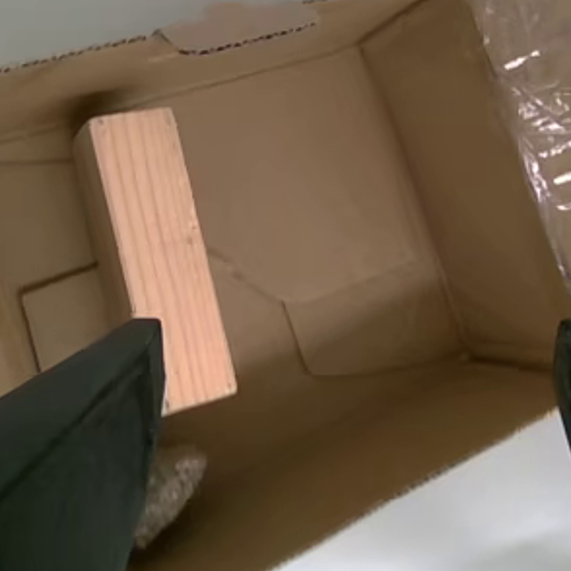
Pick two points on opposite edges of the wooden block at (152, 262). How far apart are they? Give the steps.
True span: about 12.3 cm
Opposite edges: (118, 115), (186, 406)
Span in the image = sqrt((186 - 118)^2 + (406 - 115)^2) = 299 px
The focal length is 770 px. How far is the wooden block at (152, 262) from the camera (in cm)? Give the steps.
Depth = focal length * true span / span in the image = 770 * 12.3 / 299 = 31.7 cm
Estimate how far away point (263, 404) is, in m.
0.393
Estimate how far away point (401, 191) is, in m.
0.436
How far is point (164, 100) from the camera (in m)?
0.389
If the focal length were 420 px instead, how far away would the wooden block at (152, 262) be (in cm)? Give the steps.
Depth = focal length * true span / span in the image = 420 * 12.3 / 299 = 17.3 cm
